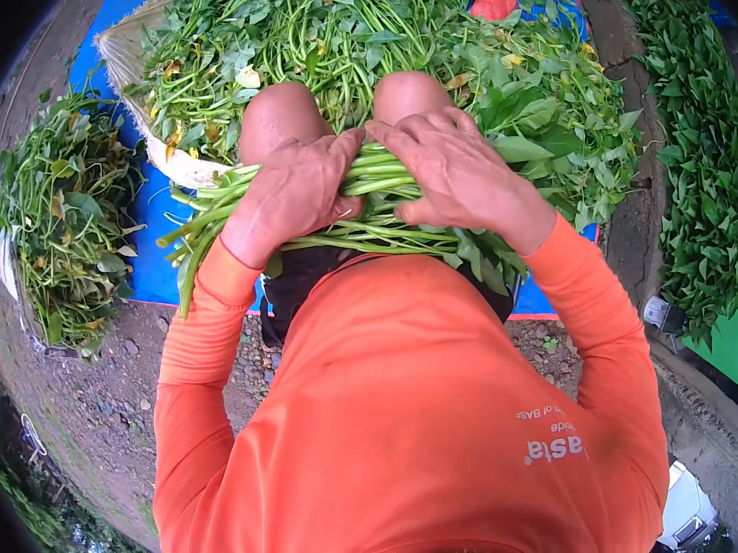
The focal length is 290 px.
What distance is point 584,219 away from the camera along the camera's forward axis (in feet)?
2.082

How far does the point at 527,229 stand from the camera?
230 millimetres

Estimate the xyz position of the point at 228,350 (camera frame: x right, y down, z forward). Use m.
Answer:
(-0.163, 0.083, 0.290)

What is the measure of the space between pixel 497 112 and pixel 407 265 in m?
0.212

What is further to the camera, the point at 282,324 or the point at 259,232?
the point at 282,324

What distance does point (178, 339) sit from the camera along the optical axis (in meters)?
0.239

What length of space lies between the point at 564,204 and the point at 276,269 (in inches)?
15.54

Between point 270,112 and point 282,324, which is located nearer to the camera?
point 270,112

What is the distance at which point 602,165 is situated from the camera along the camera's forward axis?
0.490m

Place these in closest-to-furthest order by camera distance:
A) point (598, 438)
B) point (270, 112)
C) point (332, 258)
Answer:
point (598, 438) < point (270, 112) < point (332, 258)

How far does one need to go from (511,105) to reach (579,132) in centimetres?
42.6

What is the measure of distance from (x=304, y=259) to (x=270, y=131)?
0.185 metres

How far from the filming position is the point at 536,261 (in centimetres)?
24.2

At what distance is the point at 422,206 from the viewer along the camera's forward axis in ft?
0.966

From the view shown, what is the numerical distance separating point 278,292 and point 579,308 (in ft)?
1.299

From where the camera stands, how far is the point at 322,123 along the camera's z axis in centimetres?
36.6

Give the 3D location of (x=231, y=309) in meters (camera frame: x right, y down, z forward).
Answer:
(-0.141, 0.032, 0.265)

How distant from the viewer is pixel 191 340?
0.245 meters

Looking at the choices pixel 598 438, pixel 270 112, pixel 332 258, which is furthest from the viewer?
pixel 332 258

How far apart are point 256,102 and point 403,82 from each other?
7.98 inches

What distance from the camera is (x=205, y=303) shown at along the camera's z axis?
0.252 m

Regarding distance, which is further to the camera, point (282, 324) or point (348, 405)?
point (282, 324)

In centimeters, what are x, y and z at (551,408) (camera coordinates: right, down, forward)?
(14.0, 10.2, 16.9)
